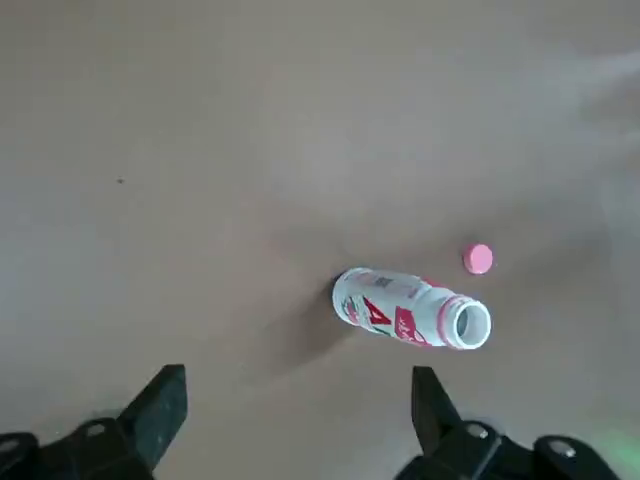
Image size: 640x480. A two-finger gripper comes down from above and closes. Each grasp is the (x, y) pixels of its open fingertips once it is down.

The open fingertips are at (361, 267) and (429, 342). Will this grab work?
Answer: No

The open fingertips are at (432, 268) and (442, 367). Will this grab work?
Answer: Yes

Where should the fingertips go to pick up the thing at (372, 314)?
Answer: [[435, 279], [442, 356]]

